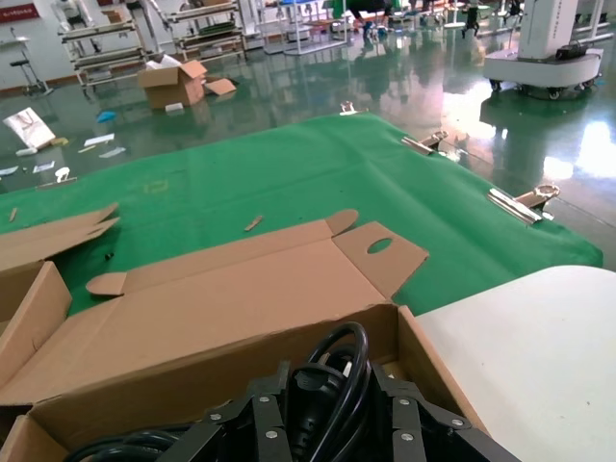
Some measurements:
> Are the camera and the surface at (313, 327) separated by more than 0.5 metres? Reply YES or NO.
NO.
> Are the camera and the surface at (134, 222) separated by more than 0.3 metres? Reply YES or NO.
YES.
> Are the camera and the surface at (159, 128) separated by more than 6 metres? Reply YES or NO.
NO.
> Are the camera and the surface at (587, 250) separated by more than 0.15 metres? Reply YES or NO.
YES.
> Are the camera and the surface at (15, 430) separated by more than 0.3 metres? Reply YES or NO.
NO.
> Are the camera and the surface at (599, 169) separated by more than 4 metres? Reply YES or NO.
NO.
